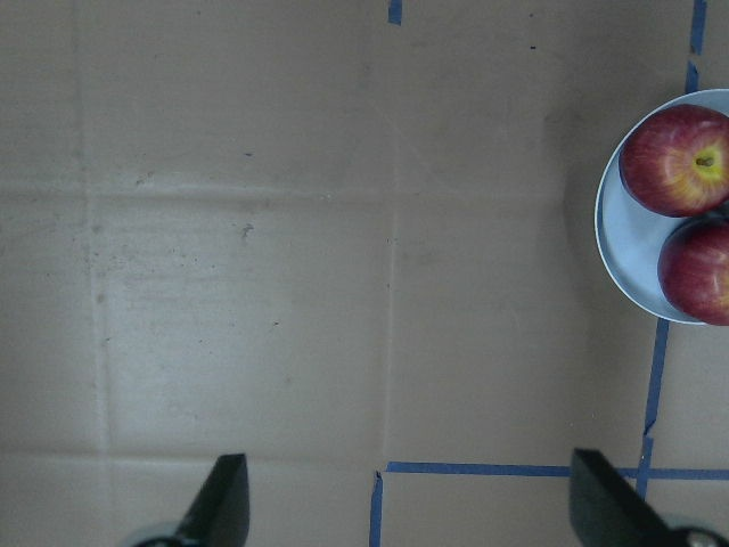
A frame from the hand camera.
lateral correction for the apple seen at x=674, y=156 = right
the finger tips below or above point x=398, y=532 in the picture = above
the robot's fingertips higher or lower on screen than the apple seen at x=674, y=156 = lower
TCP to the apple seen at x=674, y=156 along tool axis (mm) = 210
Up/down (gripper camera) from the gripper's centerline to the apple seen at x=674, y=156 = up
